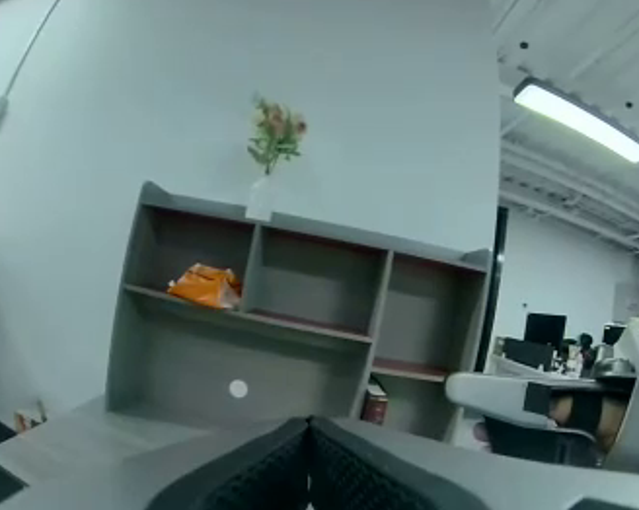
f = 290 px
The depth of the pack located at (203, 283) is 65.6 centimeters.
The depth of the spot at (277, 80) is 86.0 centimeters.
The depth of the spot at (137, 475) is 5.6 centimeters.
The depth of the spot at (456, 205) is 83.1 centimeters.
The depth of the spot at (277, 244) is 79.7 centimeters.
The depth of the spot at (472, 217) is 83.0 centimeters.
